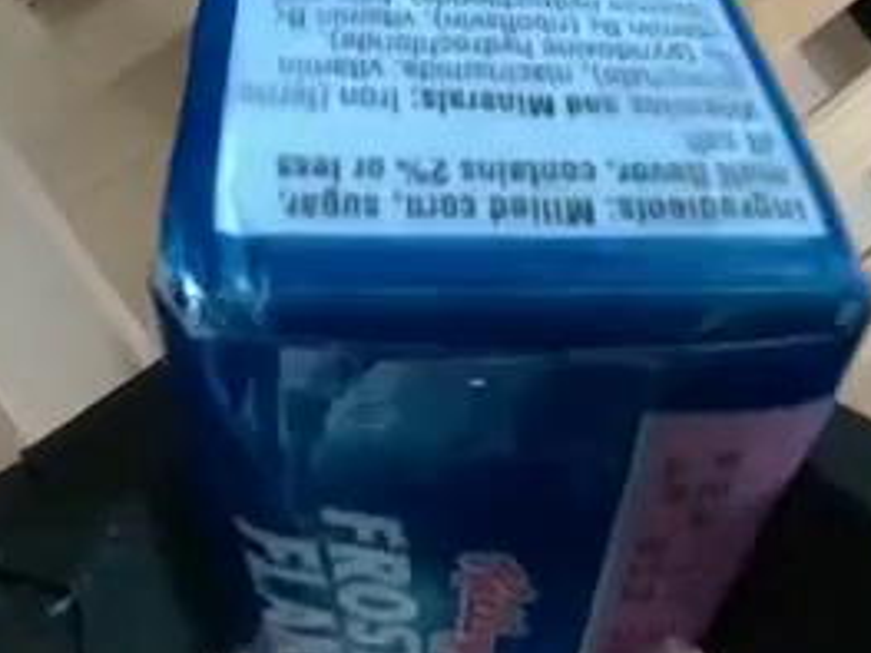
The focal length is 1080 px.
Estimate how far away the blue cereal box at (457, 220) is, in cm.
6.4
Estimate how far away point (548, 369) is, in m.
0.064
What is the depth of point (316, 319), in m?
0.061
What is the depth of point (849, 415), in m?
0.083
